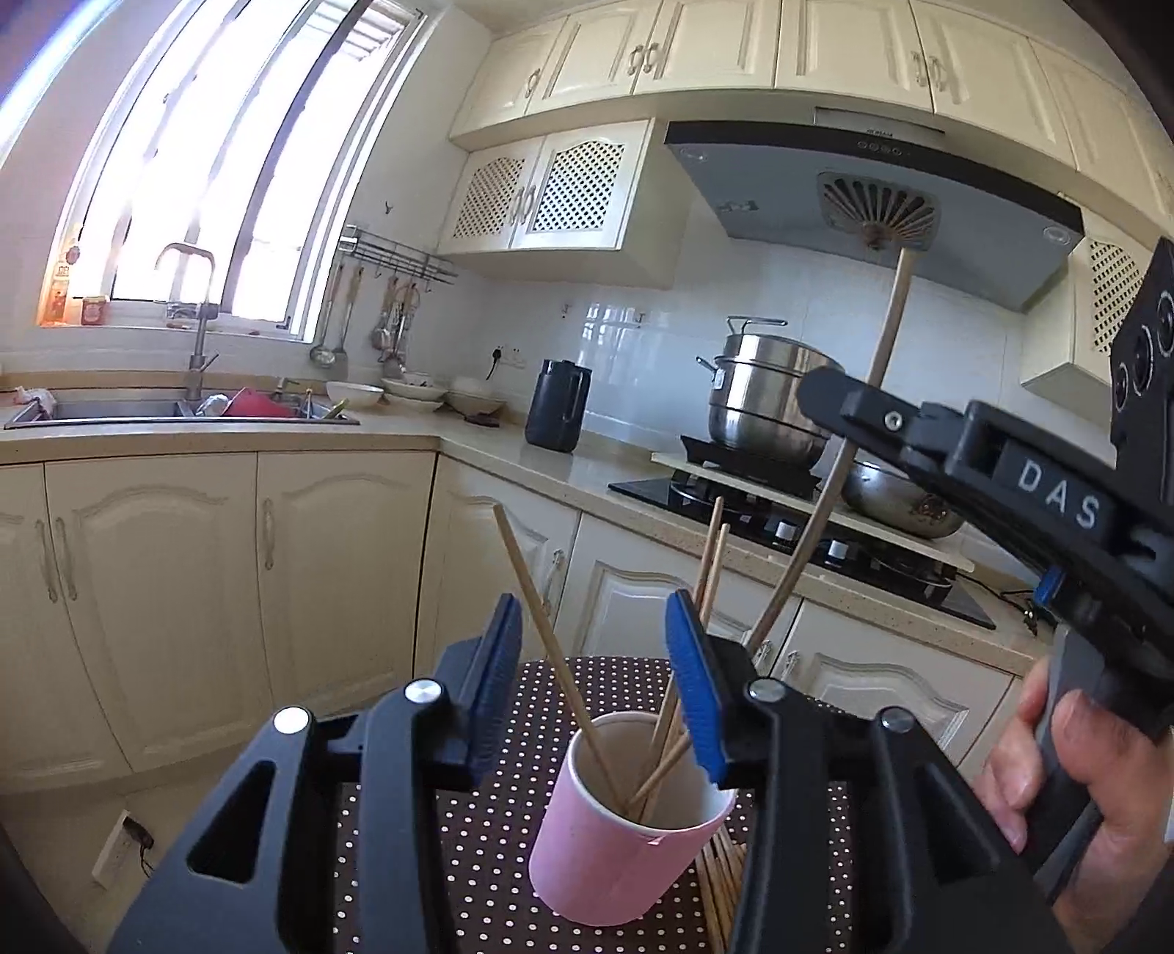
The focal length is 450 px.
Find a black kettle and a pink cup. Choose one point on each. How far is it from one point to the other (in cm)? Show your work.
Black kettle: pixel (560, 392), depth ≈ 111.2 cm
Pink cup: pixel (601, 869), depth ≈ 14.6 cm
Difference in the image plane ≈ 41.9 cm
Depth difference = 111.2 − 14.6 = 96.6 cm
Total distance = √(difference in the image plane² + depth difference²) = √(41.9² + 96.6²) = 105.3 cm
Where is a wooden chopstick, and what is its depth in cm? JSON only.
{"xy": [577, 700], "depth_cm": 18.6}
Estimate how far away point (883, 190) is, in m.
0.624
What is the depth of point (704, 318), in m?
1.233
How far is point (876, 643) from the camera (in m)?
0.543
